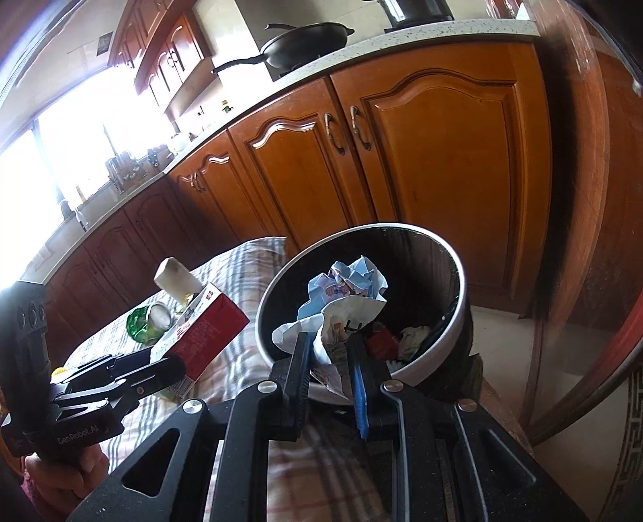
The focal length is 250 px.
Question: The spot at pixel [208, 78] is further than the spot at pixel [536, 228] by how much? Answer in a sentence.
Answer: My estimate is 725 mm.

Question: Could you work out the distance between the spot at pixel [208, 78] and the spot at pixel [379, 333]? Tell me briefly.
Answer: ~1808 mm

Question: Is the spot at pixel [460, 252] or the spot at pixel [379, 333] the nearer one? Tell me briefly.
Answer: Should be the spot at pixel [379, 333].

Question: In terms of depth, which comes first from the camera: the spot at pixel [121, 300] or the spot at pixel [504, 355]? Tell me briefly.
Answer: Going with the spot at pixel [504, 355].

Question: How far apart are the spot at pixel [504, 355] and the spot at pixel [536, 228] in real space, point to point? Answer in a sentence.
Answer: My estimate is 365 mm.

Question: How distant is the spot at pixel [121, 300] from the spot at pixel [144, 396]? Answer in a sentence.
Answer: My estimate is 1588 mm.

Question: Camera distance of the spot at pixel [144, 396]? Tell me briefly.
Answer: 109 mm from the camera.

